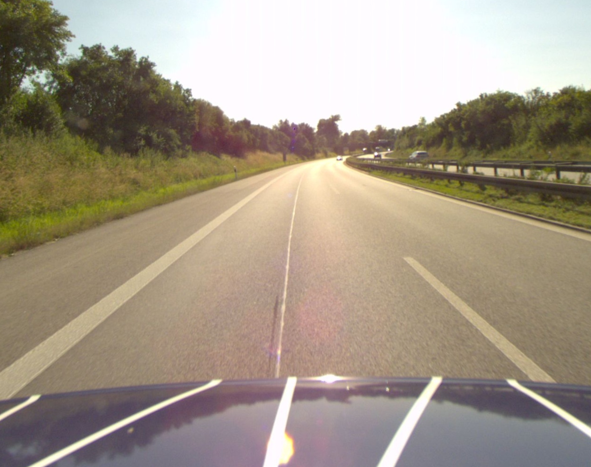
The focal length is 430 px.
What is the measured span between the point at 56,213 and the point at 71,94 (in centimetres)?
1892

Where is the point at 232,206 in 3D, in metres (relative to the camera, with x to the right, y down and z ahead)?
(-2.26, -1.01, 15.12)

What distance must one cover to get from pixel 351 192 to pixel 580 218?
10960mm

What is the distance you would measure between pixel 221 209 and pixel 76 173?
27.0 feet

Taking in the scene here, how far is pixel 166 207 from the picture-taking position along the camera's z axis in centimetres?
1526

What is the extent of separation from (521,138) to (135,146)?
138ft

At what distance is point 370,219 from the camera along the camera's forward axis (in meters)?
11.2

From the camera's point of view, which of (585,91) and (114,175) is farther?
(585,91)

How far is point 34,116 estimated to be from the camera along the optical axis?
69.2 ft

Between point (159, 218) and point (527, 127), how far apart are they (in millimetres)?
48303

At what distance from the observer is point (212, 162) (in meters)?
40.3

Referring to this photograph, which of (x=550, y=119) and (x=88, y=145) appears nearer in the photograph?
(x=88, y=145)

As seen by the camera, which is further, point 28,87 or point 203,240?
point 28,87

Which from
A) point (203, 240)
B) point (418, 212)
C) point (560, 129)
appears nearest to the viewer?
point (203, 240)

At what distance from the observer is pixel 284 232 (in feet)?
32.2

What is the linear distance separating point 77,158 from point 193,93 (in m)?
23.3

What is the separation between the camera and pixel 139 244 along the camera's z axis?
8704mm

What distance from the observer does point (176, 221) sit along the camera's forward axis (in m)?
11.8

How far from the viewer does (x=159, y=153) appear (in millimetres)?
29204

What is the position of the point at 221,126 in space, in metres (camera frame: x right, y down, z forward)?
(-9.91, -14.23, 55.00)

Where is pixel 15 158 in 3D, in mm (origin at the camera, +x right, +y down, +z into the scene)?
(-10733, -2893, 16037)

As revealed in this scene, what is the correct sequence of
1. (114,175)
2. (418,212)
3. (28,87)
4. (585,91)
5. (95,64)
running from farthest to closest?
1. (585,91)
2. (95,64)
3. (28,87)
4. (114,175)
5. (418,212)

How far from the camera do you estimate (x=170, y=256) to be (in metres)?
7.68
